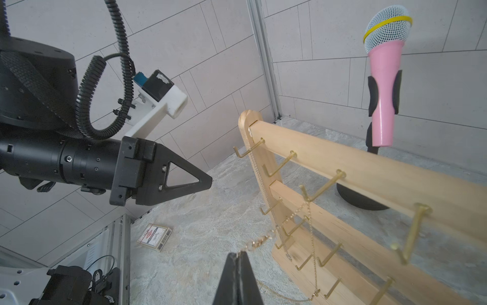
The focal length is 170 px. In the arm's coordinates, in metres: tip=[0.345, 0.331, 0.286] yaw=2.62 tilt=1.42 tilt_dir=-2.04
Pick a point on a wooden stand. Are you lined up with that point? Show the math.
Wooden stand: at (401, 185)
Spot straight below the gripper: below the image
Error right in the image ≈ 0.093 m
Error up in the image ≈ 0.017 m
Image right, in the arm's axes = (cos(yaw), sin(yaw)) = (cos(2.62), sin(2.62)) = (-0.867, 0.498)
Image up, in the arm's axes = (-sin(yaw), cos(yaw)) = (-0.498, -0.867)
Move = error right * image right + error up * image up = 0.093 * (-0.867, 0.498) + 0.017 * (-0.498, -0.867) = (-0.089, 0.032) m
Goal = tip + move = (0.345, 0.331) + (-0.089, 0.032) = (0.256, 0.363) m
Length of the move = sqrt((-0.089)^2 + 0.032^2) = 0.095 m
Lined up (within 0.02 m)? 0.095 >= 0.02, so no
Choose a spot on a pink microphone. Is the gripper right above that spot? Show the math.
Pink microphone: at (389, 26)
Spot straight below the gripper: below the image
Error right in the image ≈ 0.224 m
Error up in the image ≈ 0.234 m
Image right, in the arm's axes = (cos(yaw), sin(yaw)) = (cos(2.62), sin(2.62)) = (-0.867, 0.498)
Image up, in the arm's axes = (-sin(yaw), cos(yaw)) = (-0.498, -0.867)
Move = error right * image right + error up * image up = 0.224 * (-0.867, 0.498) + 0.234 * (-0.498, -0.867) = (-0.311, -0.091) m
Goal = tip + move = (0.345, 0.331) + (-0.311, -0.091) = (0.034, 0.240) m
Length of the move = sqrt((-0.311)^2 + (-0.091)^2) = 0.324 m
Lined up (within 0.02 m)? 0.324 >= 0.02, so no
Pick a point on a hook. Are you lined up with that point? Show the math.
Hook: at (423, 210)
Spot straight below the gripper: below the image
Error right in the image ≈ 0.095 m
Error up in the image ≈ 0.006 m
Image right, in the arm's axes = (cos(yaw), sin(yaw)) = (cos(2.62), sin(2.62)) = (-0.867, 0.498)
Image up, in the arm's axes = (-sin(yaw), cos(yaw)) = (-0.498, -0.867)
Move = error right * image right + error up * image up = 0.095 * (-0.867, 0.498) + 0.006 * (-0.498, -0.867) = (-0.085, 0.042) m
Goal = tip + move = (0.345, 0.331) + (-0.085, 0.042) = (0.260, 0.373) m
Length of the move = sqrt((-0.085)^2 + 0.042^2) = 0.095 m
Lined up (within 0.02 m)? 0.095 >= 0.02, so no
